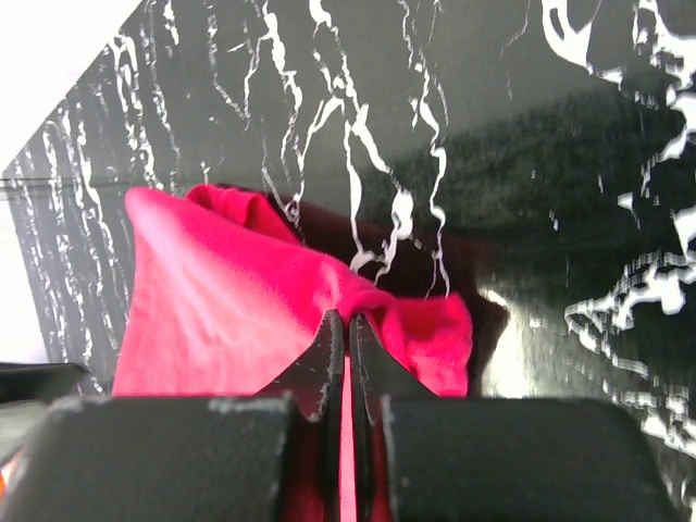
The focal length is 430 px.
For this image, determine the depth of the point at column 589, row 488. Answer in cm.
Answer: It's about 3.0 cm away.
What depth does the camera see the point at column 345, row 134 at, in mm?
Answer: About 201 mm from the camera.
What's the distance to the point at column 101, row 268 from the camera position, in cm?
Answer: Roughly 45.0 cm.
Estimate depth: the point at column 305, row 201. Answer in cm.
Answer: The camera is 22.7 cm from the point at column 305, row 201.
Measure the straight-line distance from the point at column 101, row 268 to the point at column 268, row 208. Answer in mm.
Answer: 305 mm
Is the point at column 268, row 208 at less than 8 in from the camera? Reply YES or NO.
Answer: NO
